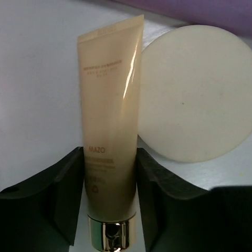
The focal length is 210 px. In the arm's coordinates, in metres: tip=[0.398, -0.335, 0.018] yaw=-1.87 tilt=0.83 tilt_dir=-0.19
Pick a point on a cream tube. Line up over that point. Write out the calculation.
Cream tube: pixel (108, 105)
Where the gripper would land: (109, 151)
Gap right in the image ~ 0.004 m
Gap up in the image ~ 0.032 m
Image right, in the arm's axes = (cos(yaw), sin(yaw)) = (cos(-1.87), sin(-1.87)) = (-0.295, -0.956)
Image up, in the arm's axes = (-sin(yaw), cos(yaw)) = (0.956, -0.295)
Move = gap right * image right + gap up * image up = 0.004 * (-0.295, -0.956) + 0.032 * (0.956, -0.295) = (0.029, -0.013) m
Goal = tip + move = (0.398, -0.335) + (0.029, -0.013) = (0.427, -0.348) m
Distance to move = sqrt(0.029**2 + (-0.013)**2) = 0.032 m
Lined up already (within 0.02 m)? 0.032 >= 0.02, so no
